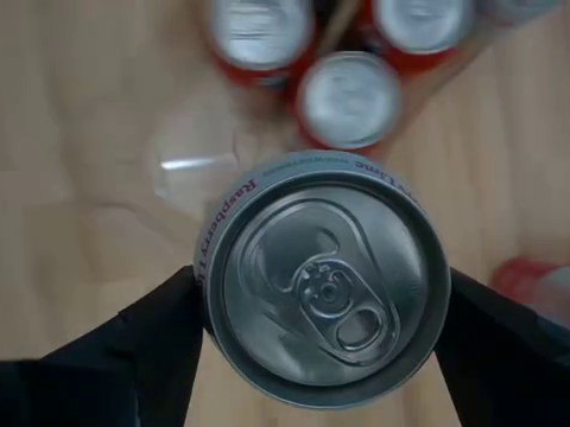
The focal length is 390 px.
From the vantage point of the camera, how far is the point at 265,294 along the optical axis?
0.087 metres

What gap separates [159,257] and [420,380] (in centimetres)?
26.7

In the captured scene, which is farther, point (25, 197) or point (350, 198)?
point (25, 197)

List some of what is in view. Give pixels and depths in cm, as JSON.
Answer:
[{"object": "silver-grey soda can", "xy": [322, 291], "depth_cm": 8.6}]

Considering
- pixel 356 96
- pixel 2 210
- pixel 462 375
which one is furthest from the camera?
pixel 2 210

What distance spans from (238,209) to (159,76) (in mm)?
290

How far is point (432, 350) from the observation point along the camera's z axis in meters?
0.089

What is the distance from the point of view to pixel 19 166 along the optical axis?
32.5 centimetres

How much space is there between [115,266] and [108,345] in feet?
0.992

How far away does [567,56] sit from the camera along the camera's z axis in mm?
354

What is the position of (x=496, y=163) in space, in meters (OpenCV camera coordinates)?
(0.192, -0.046, 0.356)

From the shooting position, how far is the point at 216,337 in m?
0.086

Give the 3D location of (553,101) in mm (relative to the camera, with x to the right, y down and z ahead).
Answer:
(244, -102, 356)

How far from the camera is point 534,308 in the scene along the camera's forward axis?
0.989 ft

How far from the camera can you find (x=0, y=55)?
318 mm

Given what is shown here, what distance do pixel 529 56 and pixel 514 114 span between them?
0.053 m

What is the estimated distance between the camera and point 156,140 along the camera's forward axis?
1.092 ft

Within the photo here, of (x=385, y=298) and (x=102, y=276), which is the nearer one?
(x=385, y=298)
